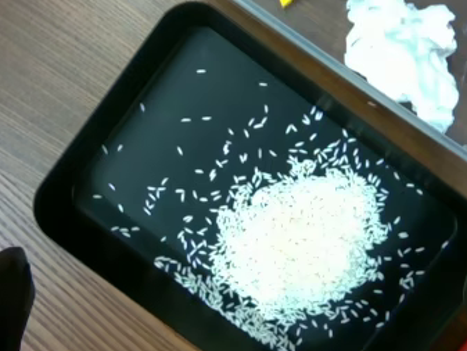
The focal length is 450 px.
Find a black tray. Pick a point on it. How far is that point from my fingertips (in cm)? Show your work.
Where the fingertips would meet: at (249, 271), depth ≈ 9.5 cm
Black tray: at (121, 157), depth ≈ 33.4 cm
Forward = object depth - fingertip depth = 33.4 - 9.5 = 23.9 cm
Right of the fingertips ≈ -9.7 cm
Down from the fingertips ≈ 0.0 cm
Total distance = sqrt(forward^2 + right^2 + down^2) = sqrt(23.9^2 + (-9.7)^2 + 0.0^2) = 25.8 cm
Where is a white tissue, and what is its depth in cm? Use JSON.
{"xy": [401, 36], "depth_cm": 29.6}
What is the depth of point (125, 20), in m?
0.332
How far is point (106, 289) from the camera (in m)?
0.339
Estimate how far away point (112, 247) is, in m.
0.335
